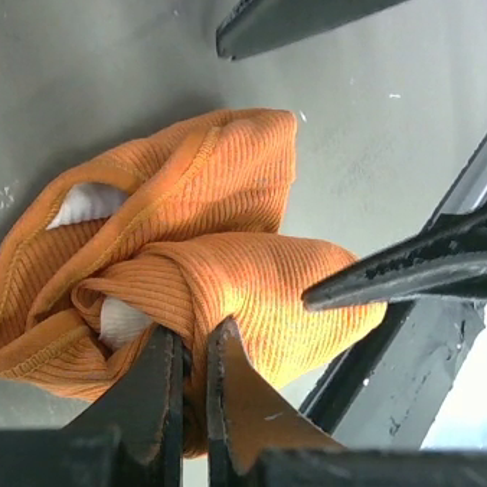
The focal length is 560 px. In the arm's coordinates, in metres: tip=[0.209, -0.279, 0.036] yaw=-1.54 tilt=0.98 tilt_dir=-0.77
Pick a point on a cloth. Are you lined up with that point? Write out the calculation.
Cloth: at (190, 252)
Spot straight below the gripper: (128, 308)
Gap right in the image ≈ -0.004 m
Gap up in the image ≈ 0.023 m
Image right, in the arm's axes = (cos(yaw), sin(yaw)) = (cos(-1.54), sin(-1.54)) = (0.031, -1.000)
Image up, in the arm's axes = (-sin(yaw), cos(yaw)) = (1.000, 0.031)
Move = gap right × image right + gap up × image up = -0.004 × (0.031, -1.000) + 0.023 × (1.000, 0.031) = (0.023, 0.005) m
New position = tip + move = (0.209, -0.279) + (0.023, 0.005) = (0.232, -0.274) m
Distance to move = √(0.023² + 0.005²) = 0.024 m
Lined up (within 0.02 m)? 0.024 ≥ 0.02, so no
